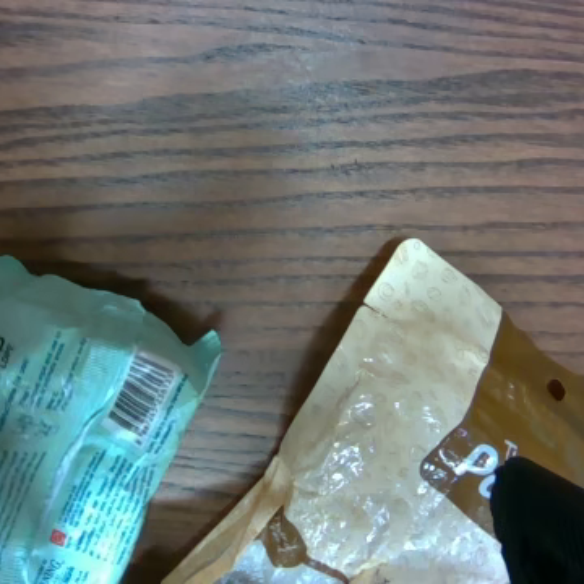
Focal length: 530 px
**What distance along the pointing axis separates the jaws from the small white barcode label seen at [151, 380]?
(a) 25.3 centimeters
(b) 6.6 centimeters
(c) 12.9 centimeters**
(b)

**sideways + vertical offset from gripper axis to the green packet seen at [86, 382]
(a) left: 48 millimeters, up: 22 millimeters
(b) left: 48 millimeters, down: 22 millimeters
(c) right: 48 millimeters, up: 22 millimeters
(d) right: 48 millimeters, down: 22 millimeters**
(b)

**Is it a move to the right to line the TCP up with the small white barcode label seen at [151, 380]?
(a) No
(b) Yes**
(a)

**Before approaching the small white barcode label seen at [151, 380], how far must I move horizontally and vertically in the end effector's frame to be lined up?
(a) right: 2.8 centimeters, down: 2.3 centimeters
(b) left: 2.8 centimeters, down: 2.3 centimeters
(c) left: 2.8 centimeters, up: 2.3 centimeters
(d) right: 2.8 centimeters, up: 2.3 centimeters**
(b)

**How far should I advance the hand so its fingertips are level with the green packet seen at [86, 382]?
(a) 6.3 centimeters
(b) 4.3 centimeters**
(a)

